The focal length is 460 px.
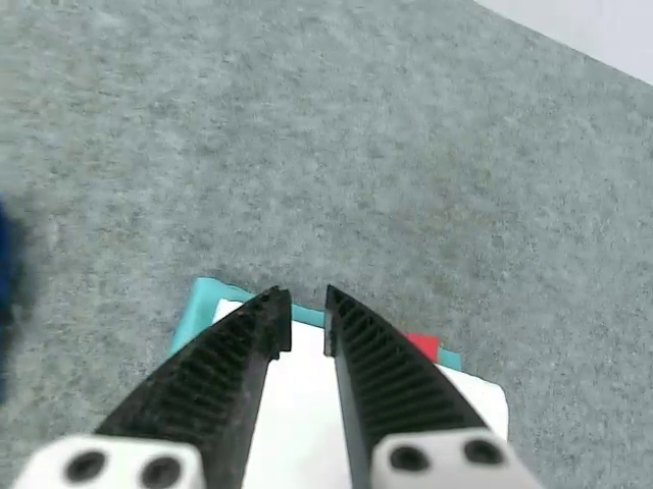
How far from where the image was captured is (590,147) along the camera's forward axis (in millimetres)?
363

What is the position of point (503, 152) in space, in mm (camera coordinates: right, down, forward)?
(132, -63, 336)

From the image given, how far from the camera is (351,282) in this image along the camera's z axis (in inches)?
11.45

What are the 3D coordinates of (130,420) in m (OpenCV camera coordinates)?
(-0.034, 0.033, 0.084)

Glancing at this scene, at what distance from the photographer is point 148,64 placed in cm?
26.2

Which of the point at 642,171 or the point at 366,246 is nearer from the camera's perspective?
the point at 366,246

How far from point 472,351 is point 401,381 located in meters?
0.240

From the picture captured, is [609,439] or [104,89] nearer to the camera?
[104,89]

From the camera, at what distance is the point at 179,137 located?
0.263m

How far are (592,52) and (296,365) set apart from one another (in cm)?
34.1

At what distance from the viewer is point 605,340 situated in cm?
35.2

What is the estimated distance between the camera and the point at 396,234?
303 millimetres

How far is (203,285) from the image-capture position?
0.805ft

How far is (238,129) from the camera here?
0.274 meters

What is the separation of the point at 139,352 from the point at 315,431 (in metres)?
0.102

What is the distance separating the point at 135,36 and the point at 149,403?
9.33 inches

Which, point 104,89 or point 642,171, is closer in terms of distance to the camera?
point 104,89

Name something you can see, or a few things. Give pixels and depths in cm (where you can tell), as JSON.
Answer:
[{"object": "red shirt", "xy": [423, 347]}, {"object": "teal shirt", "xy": [205, 307], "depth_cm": 24.3}, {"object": "white shirt", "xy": [469, 391]}]
